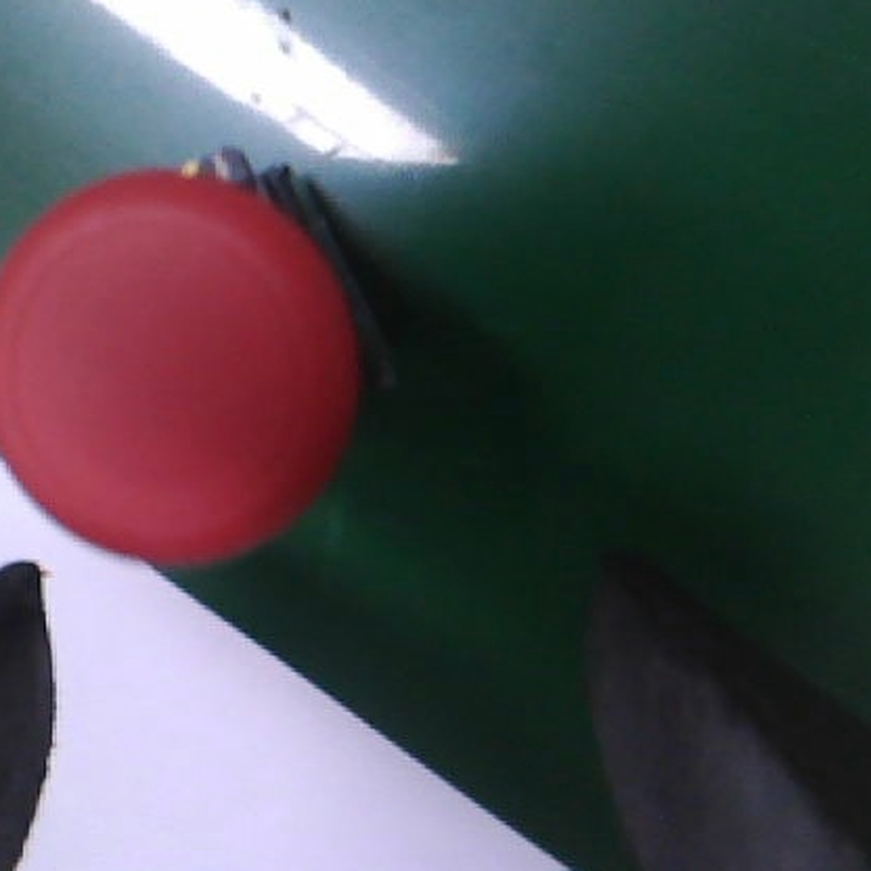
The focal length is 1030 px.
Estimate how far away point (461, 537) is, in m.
0.177
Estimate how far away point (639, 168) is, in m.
0.165
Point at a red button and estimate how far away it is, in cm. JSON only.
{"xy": [168, 371], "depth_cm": 10.0}
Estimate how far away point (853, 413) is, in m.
0.168
